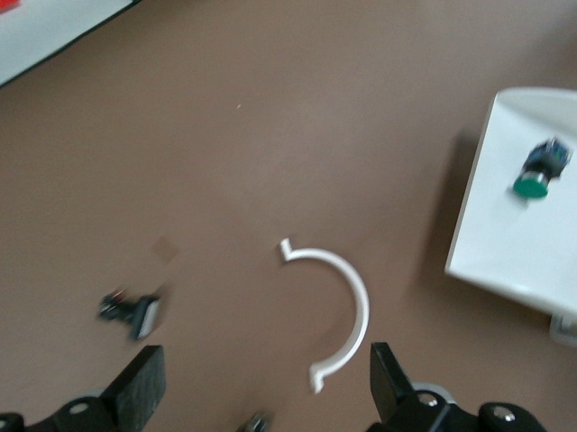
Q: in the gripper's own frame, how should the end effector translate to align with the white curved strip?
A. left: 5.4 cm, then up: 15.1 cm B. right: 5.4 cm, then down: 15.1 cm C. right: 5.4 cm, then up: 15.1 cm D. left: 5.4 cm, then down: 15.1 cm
B.
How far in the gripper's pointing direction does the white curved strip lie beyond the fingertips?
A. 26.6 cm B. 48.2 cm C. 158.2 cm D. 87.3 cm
A.
